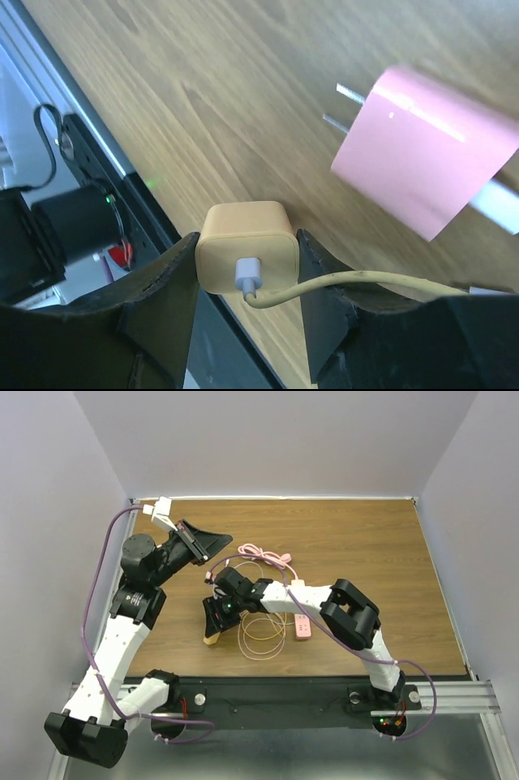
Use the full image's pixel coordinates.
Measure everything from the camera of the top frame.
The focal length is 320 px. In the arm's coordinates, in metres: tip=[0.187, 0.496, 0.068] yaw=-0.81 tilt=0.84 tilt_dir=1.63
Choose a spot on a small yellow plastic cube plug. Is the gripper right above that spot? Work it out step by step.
Small yellow plastic cube plug: at (240, 230)
Spot straight below the gripper: (249, 238)
Error right in the image ≈ 0.007 m, ignoring height (the point only appears left of the landing spot because of the viewpoint)
Error up in the image ≈ 0.010 m
Image right, in the arm's axes = (cos(yaw), sin(yaw)) = (cos(-0.81), sin(-0.81)) = (0.689, -0.724)
Image up, in the arm's axes = (-sin(yaw), cos(yaw)) = (0.724, 0.689)
Move = error right · image right + error up · image up = 0.007 · (0.689, -0.724) + 0.010 · (0.724, 0.689) = (0.012, 0.002) m
Goal = tip + move = (0.187, 0.496) + (0.012, 0.002) = (0.199, 0.498) m
Length of the move = √(0.012² + 0.002²) = 0.012 m
Lined up (within 0.02 m)? 0.012 < 0.02, so yes
